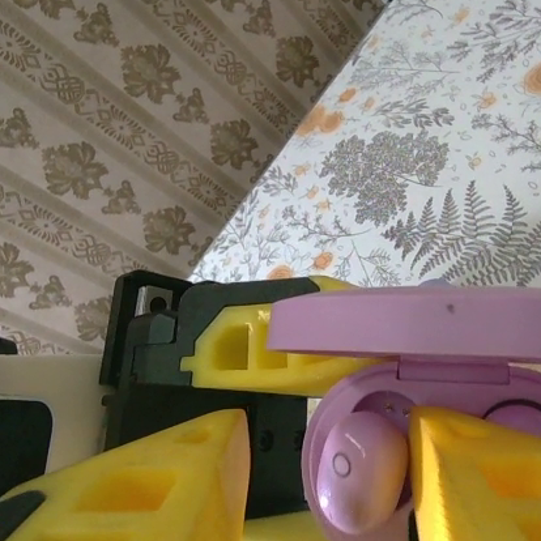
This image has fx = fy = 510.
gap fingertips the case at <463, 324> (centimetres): 4
